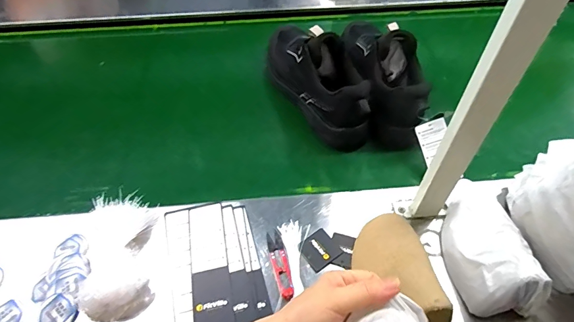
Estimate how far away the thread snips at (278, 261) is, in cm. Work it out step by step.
Edge pixels: (268, 232), (287, 301)
True size ≈ 10.3 cm
Size in the image = √((287 - 268)² + (301 - 232)²) = 72 px
Focal length ≈ 370 px
Depth = focal length × true size / size in the image = 370 × 10.3 / 72 = 52.9 cm
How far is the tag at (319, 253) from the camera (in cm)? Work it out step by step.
Edge pixels: (305, 259), (332, 238)
True size ≈ 4.9 cm
Size in the image = √((332 - 305)² + (259 - 238)²) = 34 px
Depth = focal length × true size / size in the image = 370 × 4.9 / 34 = 53.3 cm
